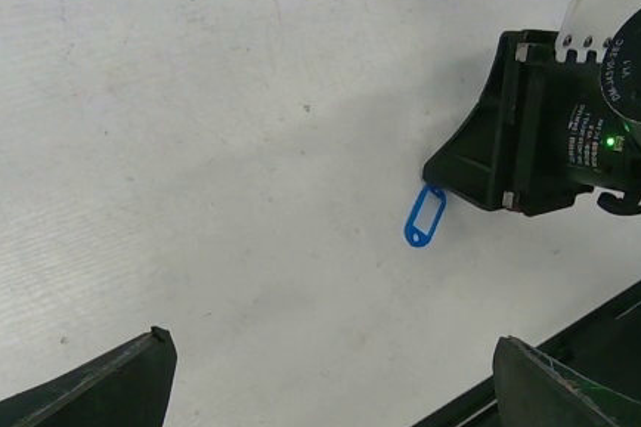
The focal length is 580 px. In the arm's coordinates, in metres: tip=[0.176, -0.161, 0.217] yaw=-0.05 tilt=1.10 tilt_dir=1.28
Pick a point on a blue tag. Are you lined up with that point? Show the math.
Blue tag: pixel (427, 210)
Going straight down, the gripper lands at: (194, 360)
Gap right in the picture ≈ 0.155 m
Gap up in the picture ≈ 0.108 m
Picture right, in the arm's axes = (cos(yaw), sin(yaw)) = (cos(-0.05), sin(-0.05)) = (0.999, -0.050)
Picture up, in the arm's axes = (-sin(yaw), cos(yaw)) = (0.050, 0.999)
Move = gap right · picture right + gap up · picture up = 0.155 · (0.999, -0.050) + 0.108 · (0.050, 0.999) = (0.160, 0.100) m
Goal = tip + move = (0.176, -0.161) + (0.160, 0.100) = (0.336, -0.061) m
Length of the move = √(0.160² + 0.100²) = 0.189 m
Lined up (within 0.02 m)? 0.189 ≥ 0.02, so no
